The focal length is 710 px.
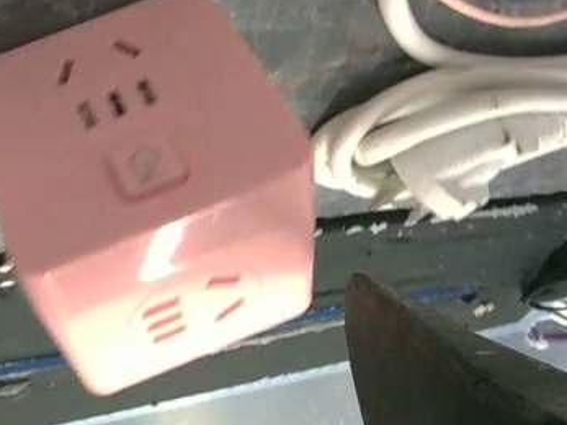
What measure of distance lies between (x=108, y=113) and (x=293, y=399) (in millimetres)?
299

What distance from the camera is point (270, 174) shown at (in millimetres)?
126

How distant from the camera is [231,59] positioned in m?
0.141

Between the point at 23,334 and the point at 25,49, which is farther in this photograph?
the point at 23,334

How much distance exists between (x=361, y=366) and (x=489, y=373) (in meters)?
0.045

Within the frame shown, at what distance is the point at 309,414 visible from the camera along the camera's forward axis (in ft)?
1.445

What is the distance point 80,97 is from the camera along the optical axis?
13.8 centimetres

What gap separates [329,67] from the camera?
0.671 feet

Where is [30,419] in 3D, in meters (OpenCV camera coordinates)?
(-0.105, 0.086, 0.280)

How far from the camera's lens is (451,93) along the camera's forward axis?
21.0 centimetres

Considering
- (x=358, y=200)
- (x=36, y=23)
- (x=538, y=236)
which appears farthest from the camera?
(x=538, y=236)

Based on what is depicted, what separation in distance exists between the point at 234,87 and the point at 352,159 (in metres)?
0.084

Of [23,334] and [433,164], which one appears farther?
[23,334]

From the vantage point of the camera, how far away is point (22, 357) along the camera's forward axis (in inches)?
9.75

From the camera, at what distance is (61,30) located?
0.493 feet

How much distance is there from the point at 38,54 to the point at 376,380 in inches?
3.75

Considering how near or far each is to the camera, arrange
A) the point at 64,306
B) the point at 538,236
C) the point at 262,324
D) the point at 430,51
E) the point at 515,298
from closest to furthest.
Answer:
1. the point at 64,306
2. the point at 262,324
3. the point at 430,51
4. the point at 538,236
5. the point at 515,298

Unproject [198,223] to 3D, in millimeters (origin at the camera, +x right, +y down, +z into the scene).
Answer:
(-15, 2, 125)

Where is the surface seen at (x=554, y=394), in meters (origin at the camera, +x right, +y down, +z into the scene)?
(0.032, 0.022, 0.094)

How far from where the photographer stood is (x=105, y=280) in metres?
0.125

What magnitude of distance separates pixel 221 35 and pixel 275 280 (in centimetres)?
5.3

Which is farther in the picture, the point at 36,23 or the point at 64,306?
the point at 36,23

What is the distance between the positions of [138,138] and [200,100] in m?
0.014
